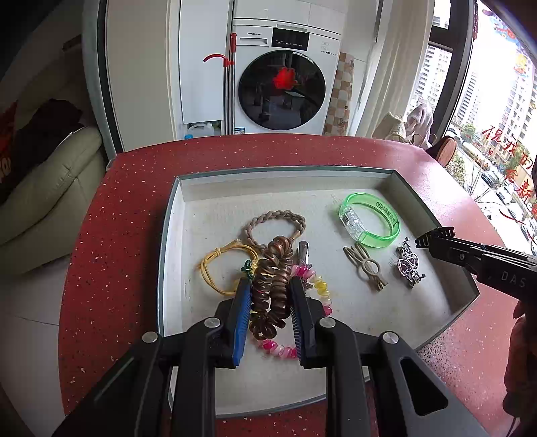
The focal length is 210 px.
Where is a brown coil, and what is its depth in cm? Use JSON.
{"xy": [273, 272], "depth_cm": 11.9}
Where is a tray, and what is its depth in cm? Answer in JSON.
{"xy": [209, 207], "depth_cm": 21.6}
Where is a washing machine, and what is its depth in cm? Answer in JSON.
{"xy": [286, 64], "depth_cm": 82.1}
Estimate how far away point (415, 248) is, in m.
0.20
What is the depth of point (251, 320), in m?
0.11
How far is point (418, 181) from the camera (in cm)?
31.9
